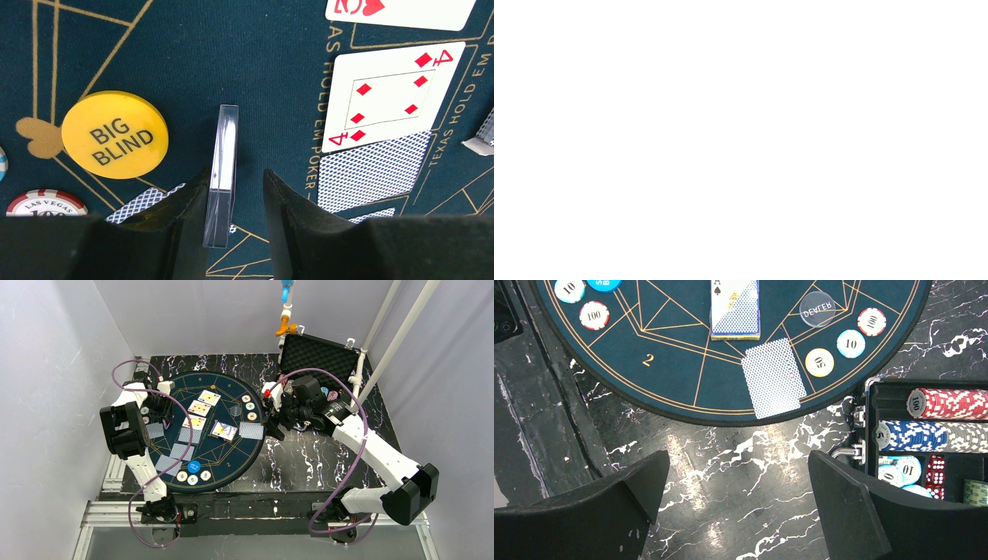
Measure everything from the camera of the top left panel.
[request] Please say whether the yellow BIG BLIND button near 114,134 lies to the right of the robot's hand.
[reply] no
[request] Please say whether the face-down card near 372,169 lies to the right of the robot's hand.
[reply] yes
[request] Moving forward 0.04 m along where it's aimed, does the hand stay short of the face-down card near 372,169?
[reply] no
